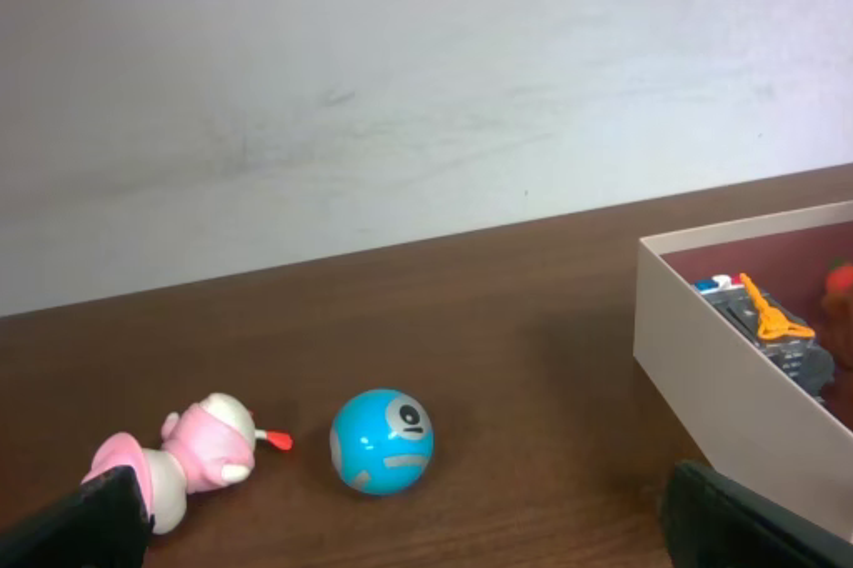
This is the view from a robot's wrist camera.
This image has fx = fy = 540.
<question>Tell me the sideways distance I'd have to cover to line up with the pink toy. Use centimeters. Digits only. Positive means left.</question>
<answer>12.3</answer>
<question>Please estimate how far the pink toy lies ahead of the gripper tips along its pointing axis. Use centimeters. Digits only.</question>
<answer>17.5</answer>
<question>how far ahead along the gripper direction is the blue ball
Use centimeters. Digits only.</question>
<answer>15.7</answer>
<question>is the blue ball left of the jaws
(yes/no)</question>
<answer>yes</answer>
